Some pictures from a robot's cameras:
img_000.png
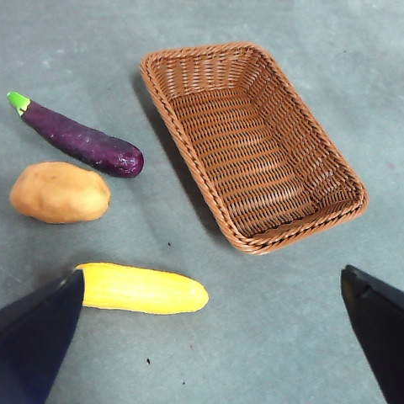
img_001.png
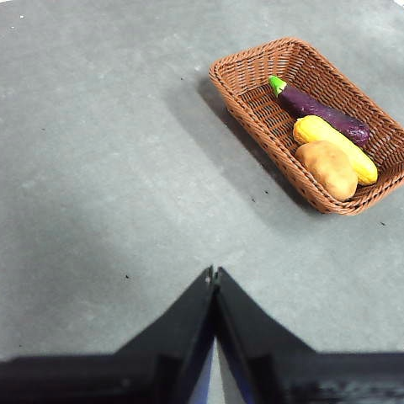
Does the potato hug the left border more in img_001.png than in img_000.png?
no
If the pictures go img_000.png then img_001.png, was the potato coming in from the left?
yes
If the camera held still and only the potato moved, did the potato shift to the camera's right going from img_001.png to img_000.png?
no
